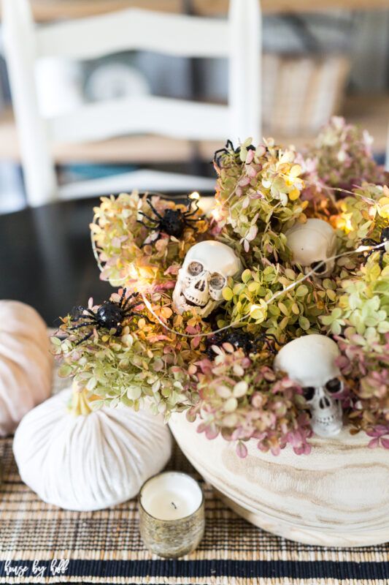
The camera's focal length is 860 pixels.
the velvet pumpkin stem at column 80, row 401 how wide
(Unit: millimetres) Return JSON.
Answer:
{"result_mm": 28}
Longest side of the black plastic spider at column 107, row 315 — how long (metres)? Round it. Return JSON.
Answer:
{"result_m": 0.07}
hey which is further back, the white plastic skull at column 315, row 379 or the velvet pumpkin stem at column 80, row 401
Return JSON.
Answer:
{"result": "velvet pumpkin stem"}
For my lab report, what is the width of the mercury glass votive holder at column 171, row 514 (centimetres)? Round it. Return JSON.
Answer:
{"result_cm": 6}
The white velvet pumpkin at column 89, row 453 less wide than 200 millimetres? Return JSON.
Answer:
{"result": true}
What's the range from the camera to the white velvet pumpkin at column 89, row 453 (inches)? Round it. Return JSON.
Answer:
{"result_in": 32}
